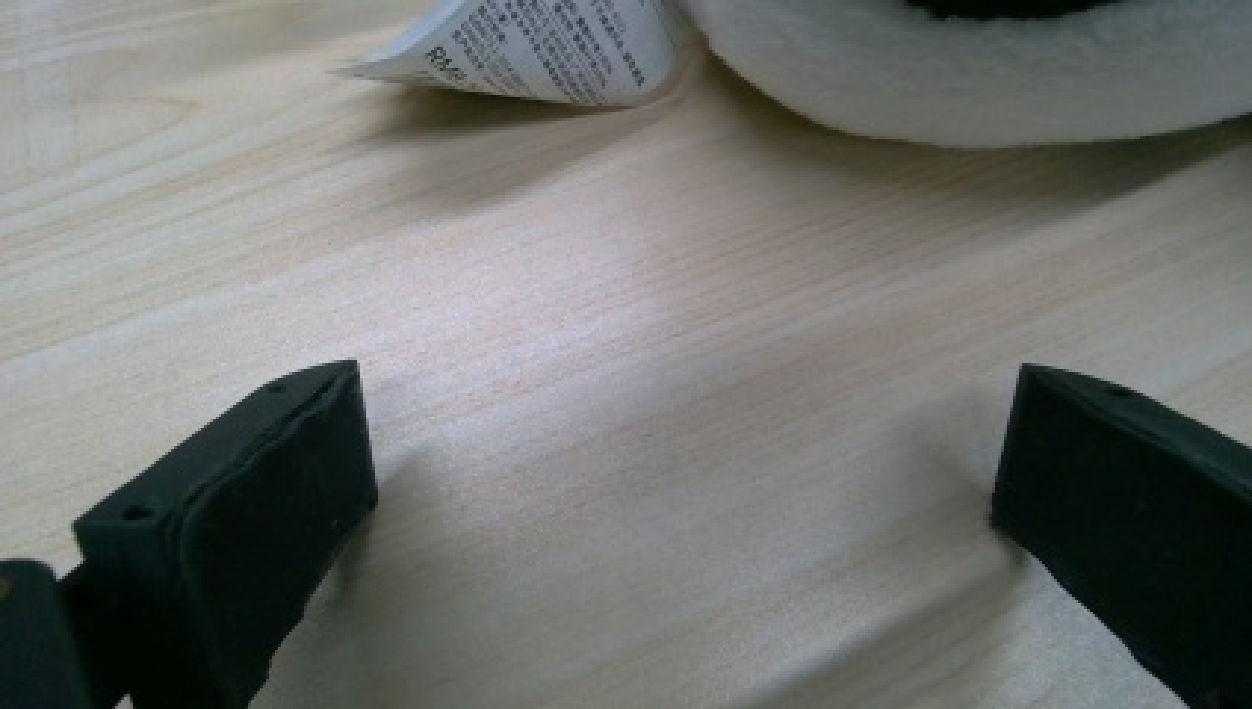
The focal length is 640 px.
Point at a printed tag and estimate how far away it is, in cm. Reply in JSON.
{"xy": [538, 45], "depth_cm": 10.8}
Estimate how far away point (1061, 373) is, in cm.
7.8
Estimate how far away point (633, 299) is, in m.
0.11
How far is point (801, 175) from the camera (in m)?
0.12
